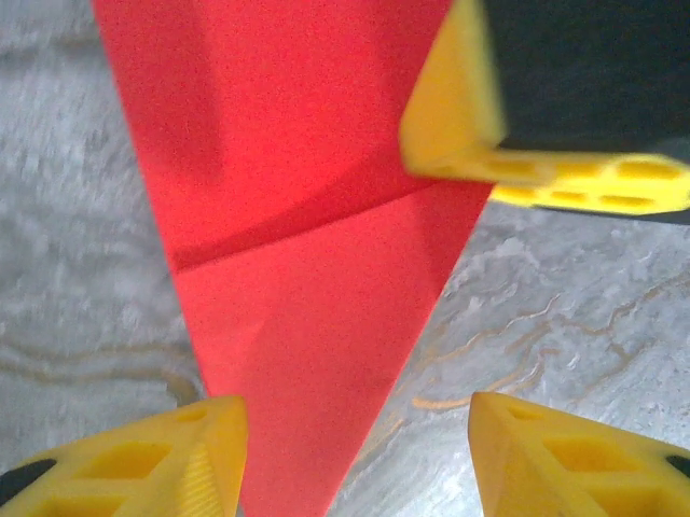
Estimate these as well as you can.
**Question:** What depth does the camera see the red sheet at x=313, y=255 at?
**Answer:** 5 inches

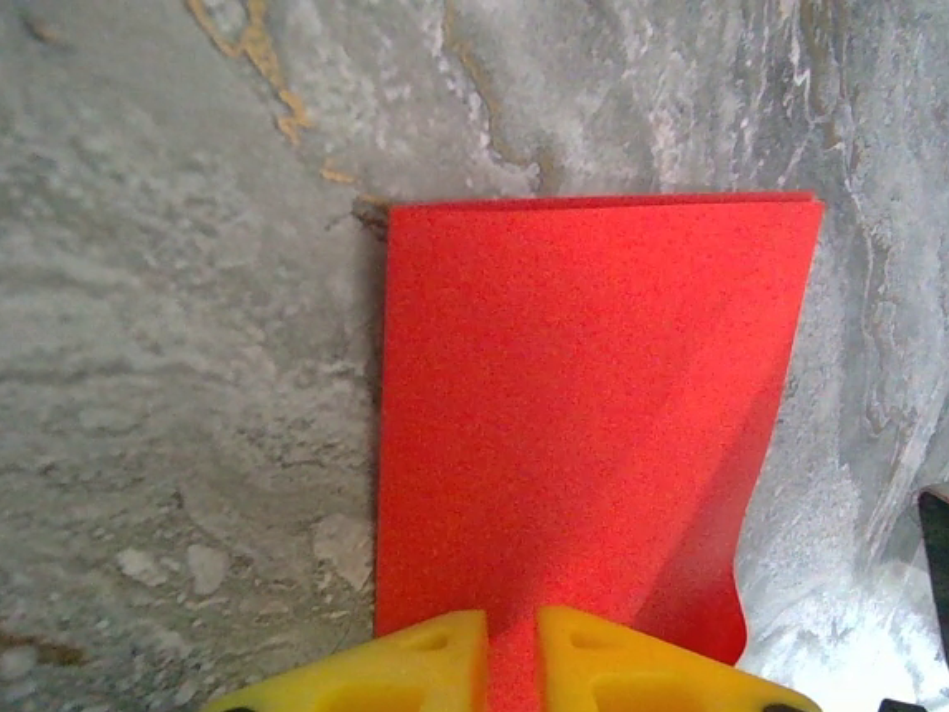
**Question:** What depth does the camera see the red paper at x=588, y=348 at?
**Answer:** 3 inches

